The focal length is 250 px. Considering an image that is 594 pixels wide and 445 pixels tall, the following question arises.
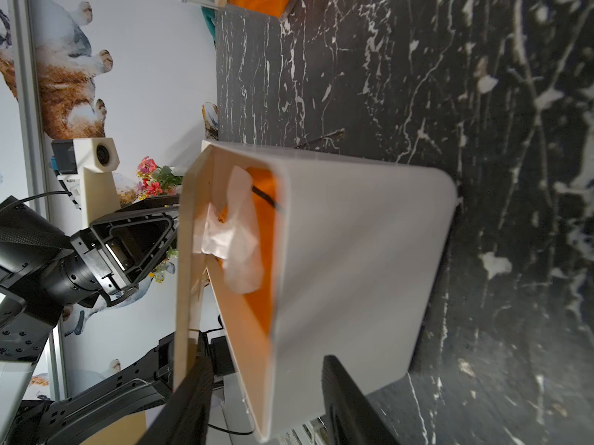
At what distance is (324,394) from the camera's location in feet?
0.315

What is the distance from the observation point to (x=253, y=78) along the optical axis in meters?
0.382

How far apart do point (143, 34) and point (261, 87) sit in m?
0.487

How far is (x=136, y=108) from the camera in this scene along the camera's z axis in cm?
59.7

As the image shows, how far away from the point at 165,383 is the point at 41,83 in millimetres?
666

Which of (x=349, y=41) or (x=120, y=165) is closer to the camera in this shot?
(x=349, y=41)

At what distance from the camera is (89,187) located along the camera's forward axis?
233 millimetres

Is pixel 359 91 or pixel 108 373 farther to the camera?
pixel 108 373

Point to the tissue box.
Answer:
(365,250)

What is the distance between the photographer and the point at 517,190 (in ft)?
0.369

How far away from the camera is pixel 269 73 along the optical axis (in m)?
0.327

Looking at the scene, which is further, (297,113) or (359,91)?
(297,113)

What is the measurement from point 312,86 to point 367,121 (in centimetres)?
8.5

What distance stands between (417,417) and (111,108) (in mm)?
774

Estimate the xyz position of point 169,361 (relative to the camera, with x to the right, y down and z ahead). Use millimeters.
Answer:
(-212, 214, 386)

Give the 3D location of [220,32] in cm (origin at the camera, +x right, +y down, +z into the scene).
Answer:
(-17.8, -40.8, 56.0)

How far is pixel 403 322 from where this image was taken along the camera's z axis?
14.1 cm

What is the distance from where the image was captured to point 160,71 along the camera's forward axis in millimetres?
617
